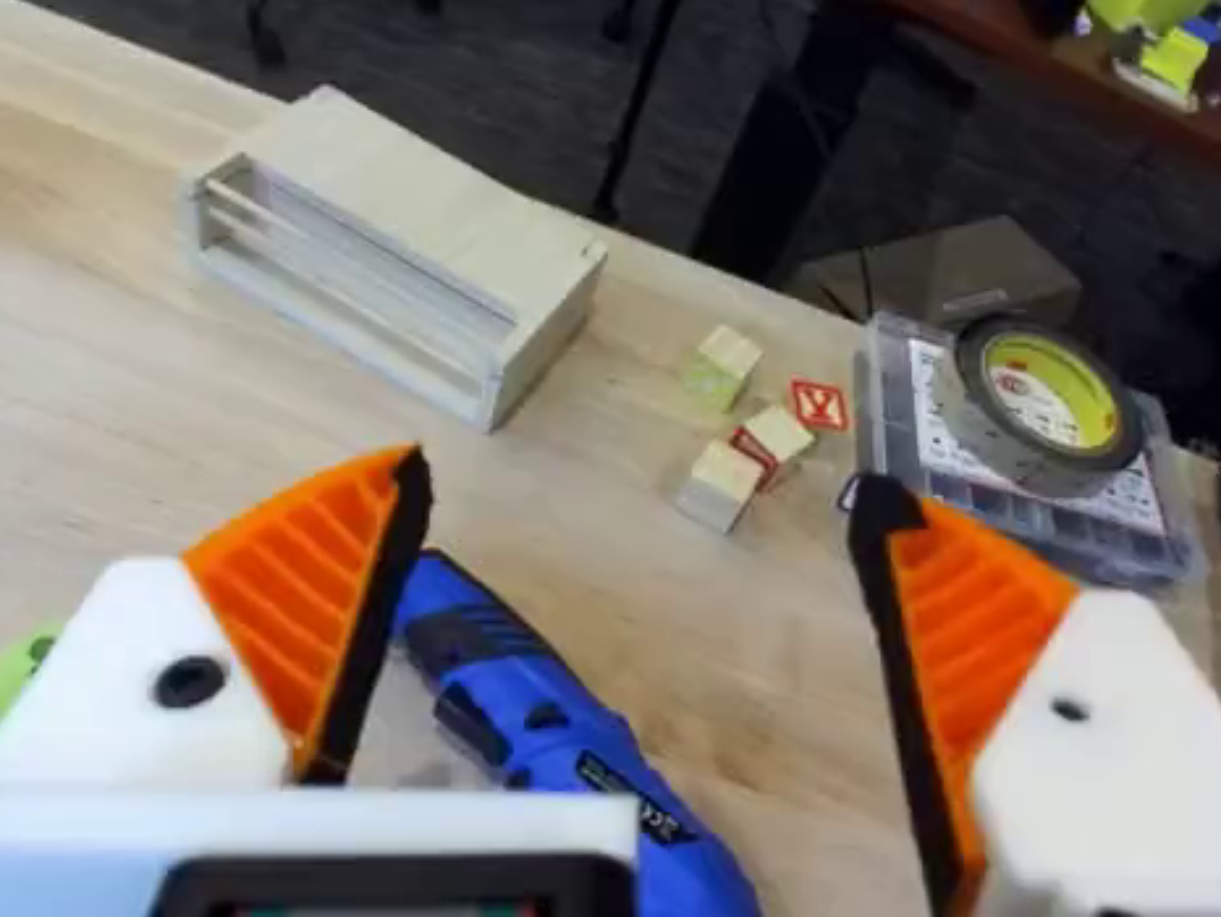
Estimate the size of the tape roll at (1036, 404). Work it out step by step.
Actual size ≈ 10.8 cm
Opposite edges: (961, 332), (1107, 479)
Size in the image = √((1107 - 961)² + (479 - 332)²) = 207 px
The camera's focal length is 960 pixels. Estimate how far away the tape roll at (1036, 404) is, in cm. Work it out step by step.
Distance = focal length × actual size / size in the image = 960 × 10.8 / 207 = 50.1 cm
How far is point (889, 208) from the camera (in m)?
2.31
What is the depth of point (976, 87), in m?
2.79
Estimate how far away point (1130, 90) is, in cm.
119.4
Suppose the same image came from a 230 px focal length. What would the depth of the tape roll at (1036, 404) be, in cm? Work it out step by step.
Distance = focal length × actual size / size in the image = 230 × 10.8 / 207 = 12.0 cm
